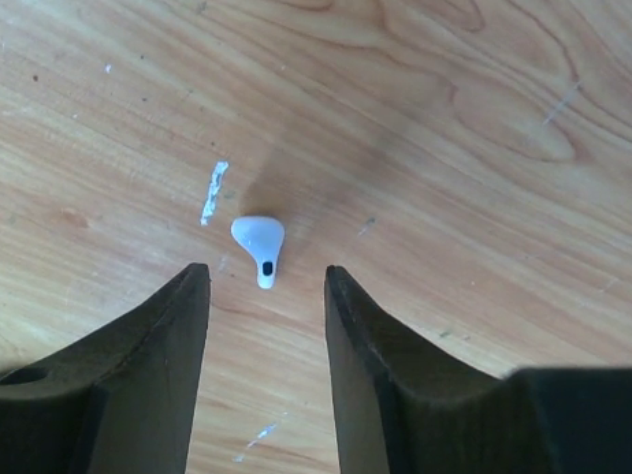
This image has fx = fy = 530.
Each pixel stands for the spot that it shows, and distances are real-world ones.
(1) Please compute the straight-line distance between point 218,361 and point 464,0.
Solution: 6.4 inches
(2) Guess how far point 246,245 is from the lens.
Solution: 6.8 inches
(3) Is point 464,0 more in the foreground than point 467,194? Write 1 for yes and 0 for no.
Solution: 1
